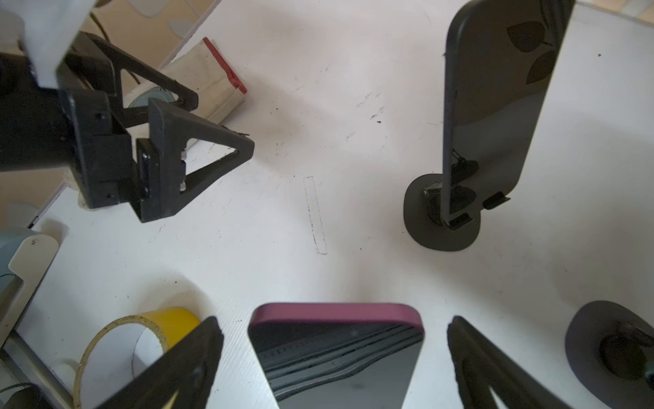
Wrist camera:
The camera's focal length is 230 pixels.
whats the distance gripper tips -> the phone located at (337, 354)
Approximately 0.8 cm.
